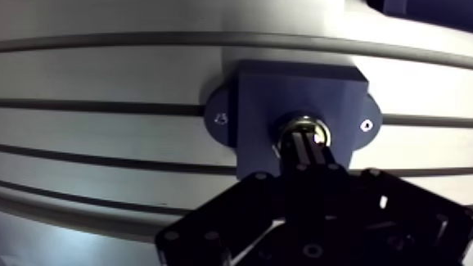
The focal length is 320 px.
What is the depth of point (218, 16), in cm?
17.9
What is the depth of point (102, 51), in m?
0.190
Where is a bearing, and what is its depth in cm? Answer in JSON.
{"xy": [301, 119], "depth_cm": 17.7}
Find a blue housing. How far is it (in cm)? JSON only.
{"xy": [299, 93], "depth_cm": 17.6}
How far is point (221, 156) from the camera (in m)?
0.228
